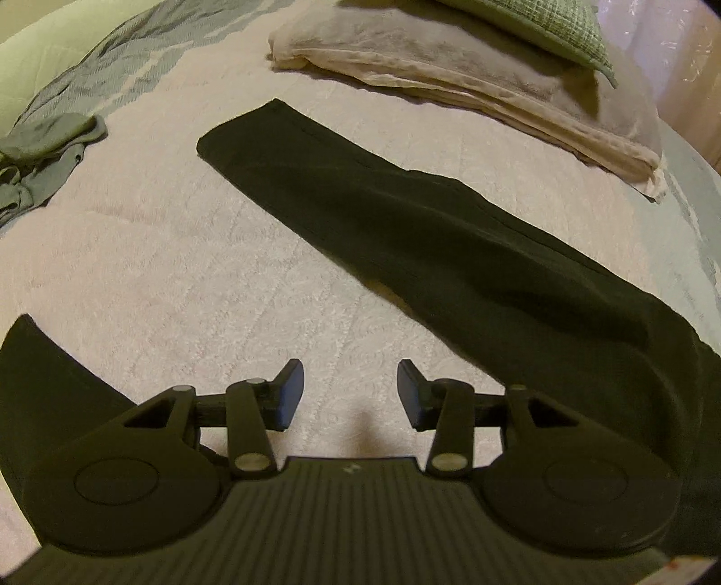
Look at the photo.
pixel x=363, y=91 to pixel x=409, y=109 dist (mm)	81
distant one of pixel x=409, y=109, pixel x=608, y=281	pixel x=409, y=109
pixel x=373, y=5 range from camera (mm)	379
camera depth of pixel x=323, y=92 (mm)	449
